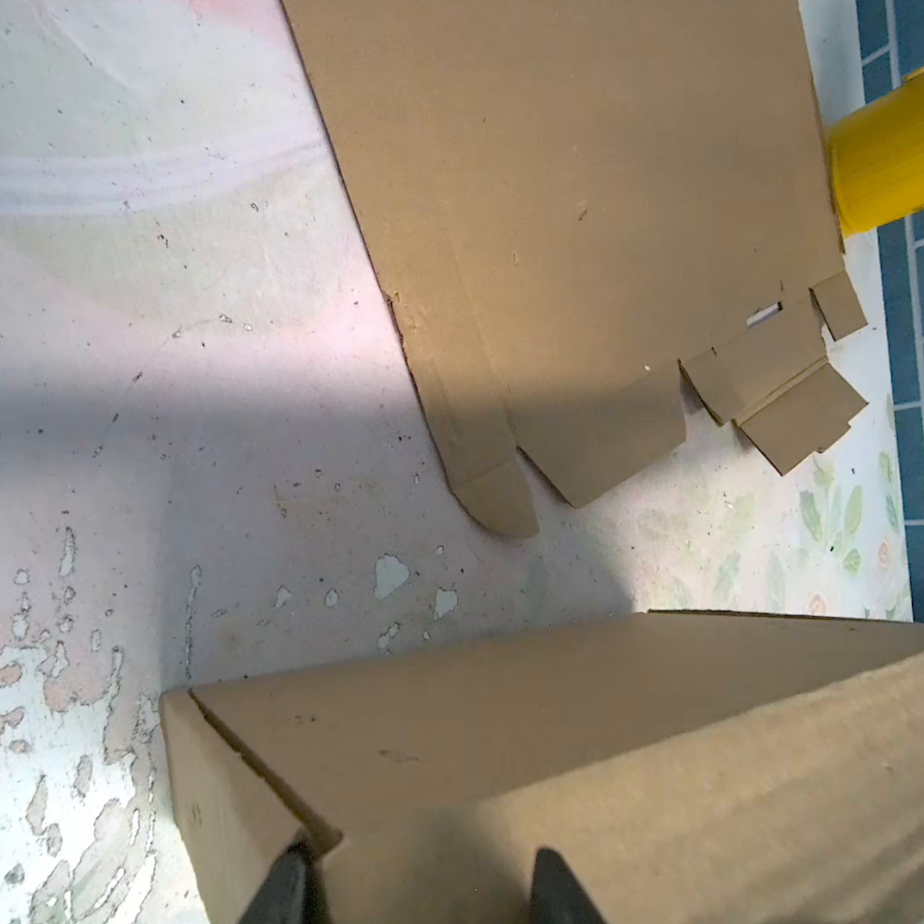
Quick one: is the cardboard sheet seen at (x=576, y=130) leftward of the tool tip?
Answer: no
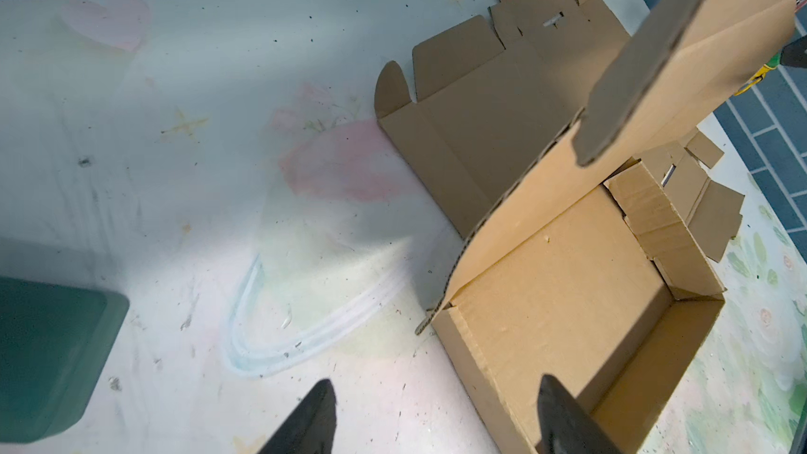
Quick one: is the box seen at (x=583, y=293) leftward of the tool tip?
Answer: no
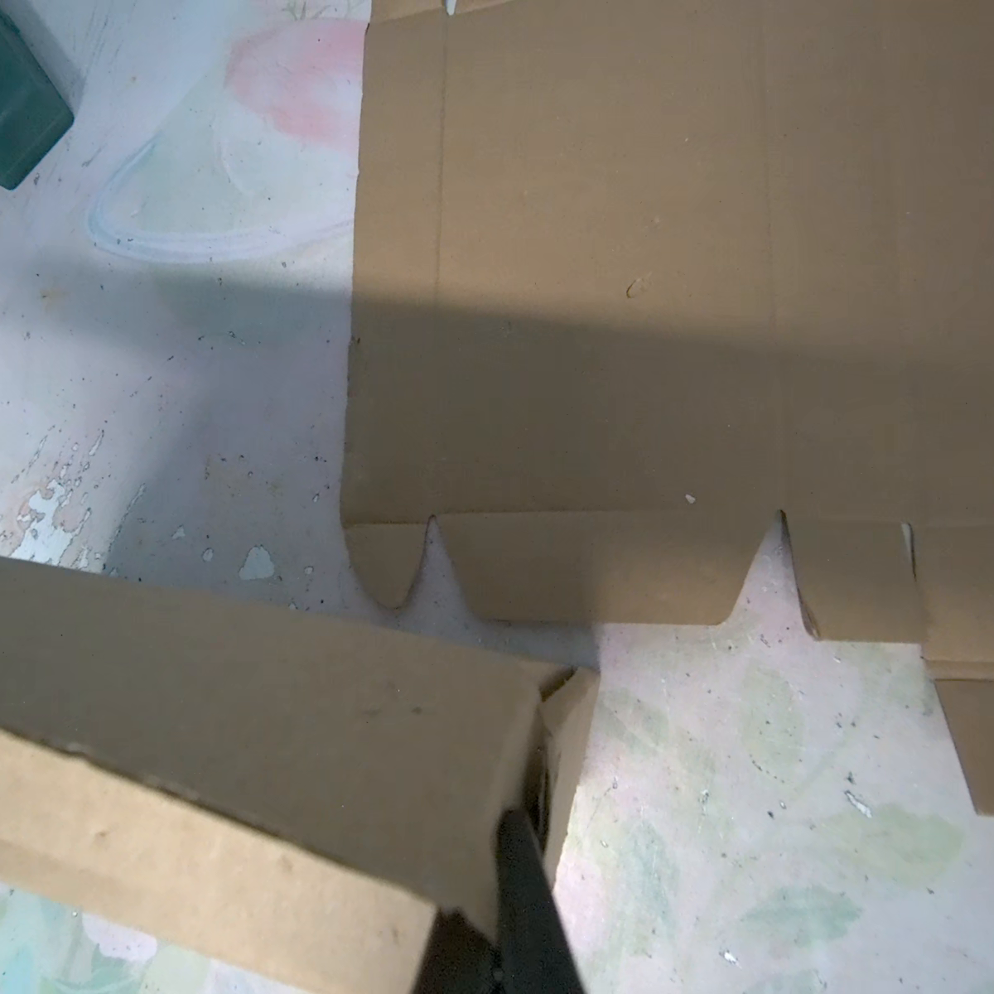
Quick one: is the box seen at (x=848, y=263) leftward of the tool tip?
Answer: no
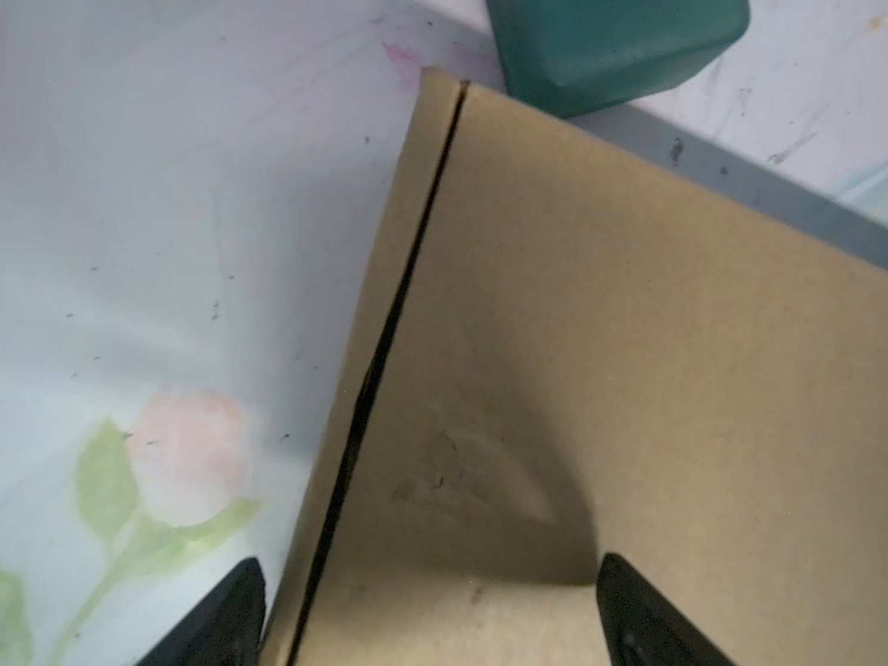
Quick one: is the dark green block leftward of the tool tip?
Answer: no
